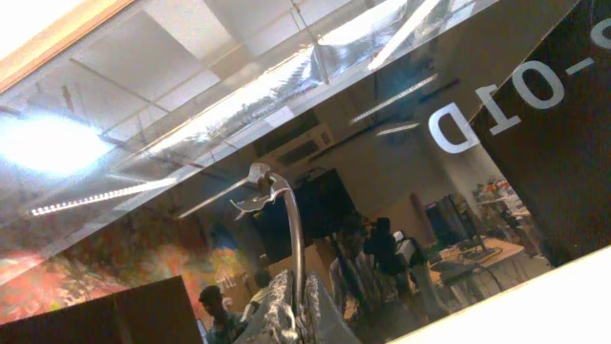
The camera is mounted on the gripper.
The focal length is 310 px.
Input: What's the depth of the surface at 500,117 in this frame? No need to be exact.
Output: It's roughly 52 centimeters from the lens.
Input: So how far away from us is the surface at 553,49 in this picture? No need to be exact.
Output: Estimated at 51 centimeters.
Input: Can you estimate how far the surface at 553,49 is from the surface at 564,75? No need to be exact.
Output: approx 5 centimeters
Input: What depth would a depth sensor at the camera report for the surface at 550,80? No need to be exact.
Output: The surface at 550,80 sits about 50 centimeters away.
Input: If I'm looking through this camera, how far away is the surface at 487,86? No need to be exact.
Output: 54 centimeters.
